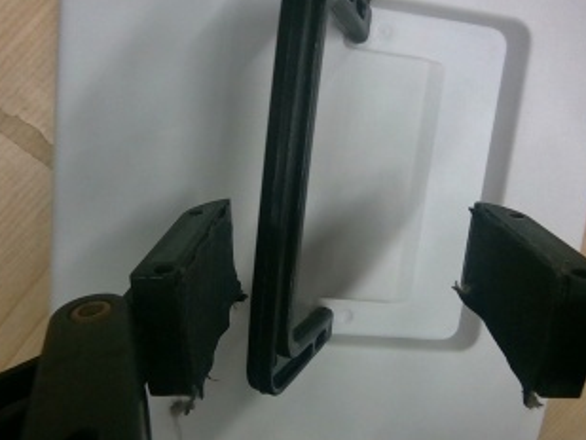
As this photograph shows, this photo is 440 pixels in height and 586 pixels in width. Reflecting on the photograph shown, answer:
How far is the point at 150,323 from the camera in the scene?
72 millimetres

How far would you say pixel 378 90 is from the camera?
13.2 cm

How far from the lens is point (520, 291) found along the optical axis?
7.8 cm

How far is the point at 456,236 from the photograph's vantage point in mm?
141

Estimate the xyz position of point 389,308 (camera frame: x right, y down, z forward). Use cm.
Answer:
(3.4, 3.1, 14.3)

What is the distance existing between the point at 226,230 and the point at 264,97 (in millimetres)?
54

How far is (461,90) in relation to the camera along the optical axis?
134 mm

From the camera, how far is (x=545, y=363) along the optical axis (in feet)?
0.233

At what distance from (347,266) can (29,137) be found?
12.3 cm

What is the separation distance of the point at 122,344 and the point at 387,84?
0.109 m

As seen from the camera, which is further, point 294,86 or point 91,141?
point 91,141

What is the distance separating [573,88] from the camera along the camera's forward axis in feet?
0.437

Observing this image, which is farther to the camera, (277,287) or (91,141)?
(91,141)

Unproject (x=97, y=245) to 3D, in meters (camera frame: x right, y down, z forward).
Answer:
(-0.063, 0.008, 0.135)

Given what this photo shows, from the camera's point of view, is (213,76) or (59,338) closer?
(59,338)

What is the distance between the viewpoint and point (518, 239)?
3.13 inches

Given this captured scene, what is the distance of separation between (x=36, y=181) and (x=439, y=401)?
16.7cm
